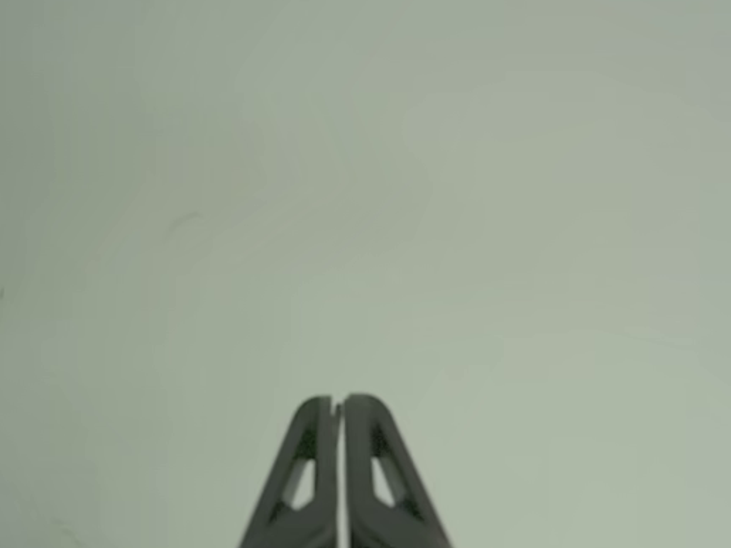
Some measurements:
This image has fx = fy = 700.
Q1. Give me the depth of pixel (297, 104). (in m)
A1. It's 0.568 metres away.

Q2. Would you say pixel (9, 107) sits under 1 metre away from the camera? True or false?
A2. True

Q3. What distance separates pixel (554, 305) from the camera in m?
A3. The camera is 0.644 metres from pixel (554, 305).

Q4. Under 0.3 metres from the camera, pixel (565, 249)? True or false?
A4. False

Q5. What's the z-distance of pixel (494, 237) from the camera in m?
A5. Maybe 0.618 metres.

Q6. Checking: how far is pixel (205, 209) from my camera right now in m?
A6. Close to 0.597 metres.

